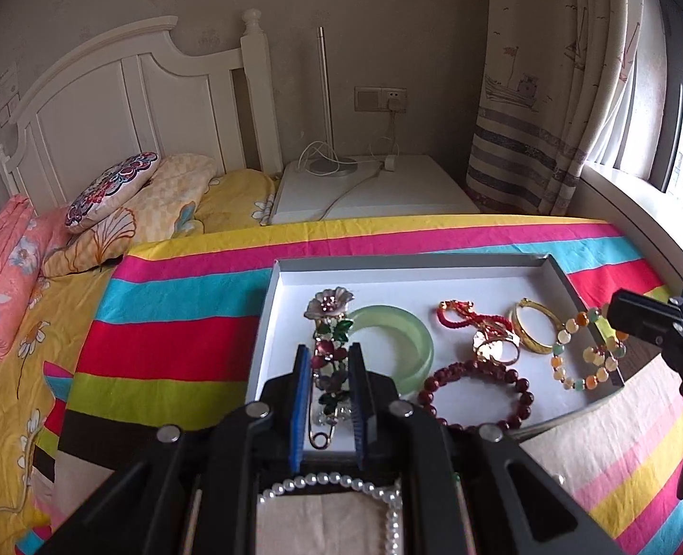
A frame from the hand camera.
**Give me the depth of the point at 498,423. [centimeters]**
17

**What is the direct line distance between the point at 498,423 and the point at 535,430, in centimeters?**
3

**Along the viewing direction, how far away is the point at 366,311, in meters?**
0.23

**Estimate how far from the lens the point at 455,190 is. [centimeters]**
76

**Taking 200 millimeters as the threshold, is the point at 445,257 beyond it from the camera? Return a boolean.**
true

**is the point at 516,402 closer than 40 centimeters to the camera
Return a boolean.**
true

